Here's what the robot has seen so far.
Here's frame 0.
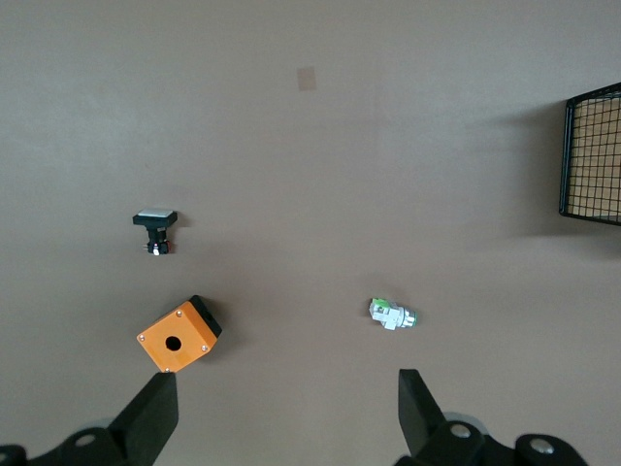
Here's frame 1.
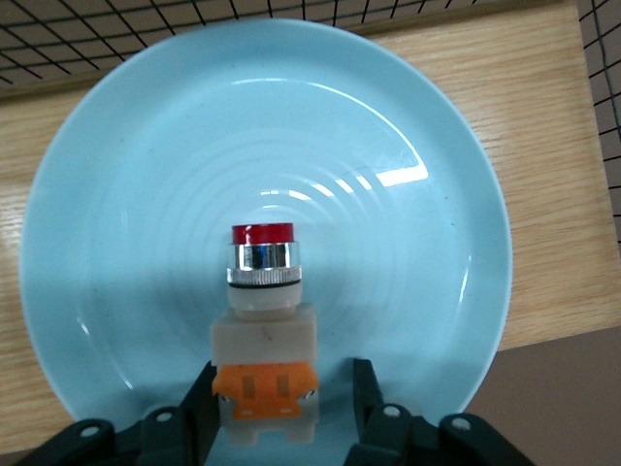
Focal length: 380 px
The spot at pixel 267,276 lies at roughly 13 cm from the camera.
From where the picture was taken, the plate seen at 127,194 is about 16 cm away.
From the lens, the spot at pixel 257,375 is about 13 cm away.
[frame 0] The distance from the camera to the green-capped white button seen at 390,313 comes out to 53 cm.
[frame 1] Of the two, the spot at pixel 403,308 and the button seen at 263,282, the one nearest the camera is the button seen at 263,282.
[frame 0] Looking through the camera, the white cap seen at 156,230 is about 53 cm away.
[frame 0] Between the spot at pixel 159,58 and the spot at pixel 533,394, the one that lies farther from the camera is the spot at pixel 533,394.
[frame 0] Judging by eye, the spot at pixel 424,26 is 49 cm from the camera.
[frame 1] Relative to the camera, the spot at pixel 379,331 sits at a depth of 17 cm.
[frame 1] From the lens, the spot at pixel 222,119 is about 16 cm away.
